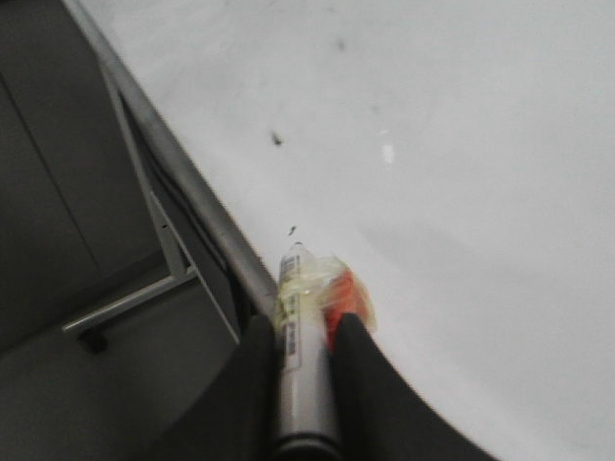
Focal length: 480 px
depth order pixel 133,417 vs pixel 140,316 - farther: pixel 140,316
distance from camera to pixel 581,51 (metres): 0.205
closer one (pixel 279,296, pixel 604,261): pixel 279,296
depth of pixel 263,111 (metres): 0.332
